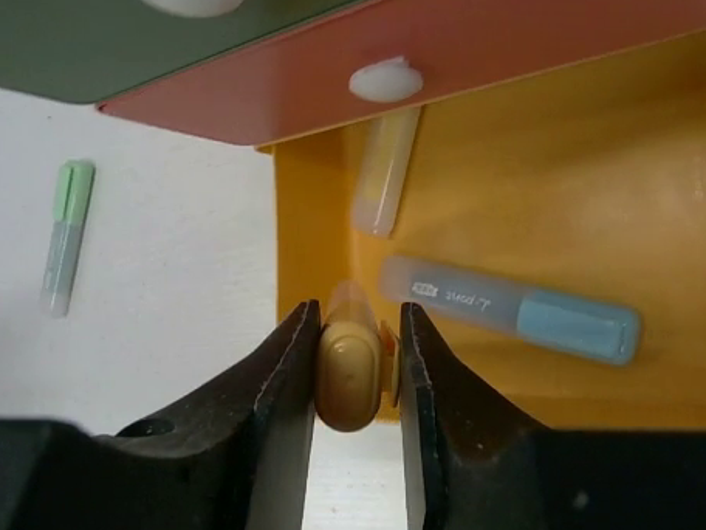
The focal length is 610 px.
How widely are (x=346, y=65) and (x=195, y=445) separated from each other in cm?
13.3

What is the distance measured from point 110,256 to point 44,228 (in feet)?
0.304

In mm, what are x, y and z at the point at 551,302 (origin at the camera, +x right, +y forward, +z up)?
(80, 240, -15)

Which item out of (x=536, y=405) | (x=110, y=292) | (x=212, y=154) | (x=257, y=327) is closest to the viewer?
(x=536, y=405)

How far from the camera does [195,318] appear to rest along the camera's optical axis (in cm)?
38.9

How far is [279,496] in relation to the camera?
0.095 meters

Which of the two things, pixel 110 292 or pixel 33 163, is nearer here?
pixel 110 292

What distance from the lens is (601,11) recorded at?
0.477 feet

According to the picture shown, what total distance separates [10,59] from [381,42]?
9.2 cm

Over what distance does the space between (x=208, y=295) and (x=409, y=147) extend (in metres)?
0.168

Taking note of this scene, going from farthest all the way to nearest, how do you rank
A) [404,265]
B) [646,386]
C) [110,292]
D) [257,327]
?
[110,292], [257,327], [404,265], [646,386]

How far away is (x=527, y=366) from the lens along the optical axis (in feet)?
0.858

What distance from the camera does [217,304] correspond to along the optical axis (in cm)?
37.7

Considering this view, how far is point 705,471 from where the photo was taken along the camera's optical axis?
32mm

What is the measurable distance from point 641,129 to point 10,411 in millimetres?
519

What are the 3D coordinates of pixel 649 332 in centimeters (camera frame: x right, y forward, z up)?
(11.7, 23.3, -2.7)

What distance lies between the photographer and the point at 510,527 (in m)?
0.045

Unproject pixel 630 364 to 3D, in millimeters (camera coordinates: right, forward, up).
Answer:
(111, 237, -40)

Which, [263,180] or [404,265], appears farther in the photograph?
[263,180]

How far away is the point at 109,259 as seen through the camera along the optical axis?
0.444 metres

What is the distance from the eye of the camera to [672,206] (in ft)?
0.750

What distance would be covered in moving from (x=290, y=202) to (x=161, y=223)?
16.9 centimetres

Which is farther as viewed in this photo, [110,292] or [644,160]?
[110,292]
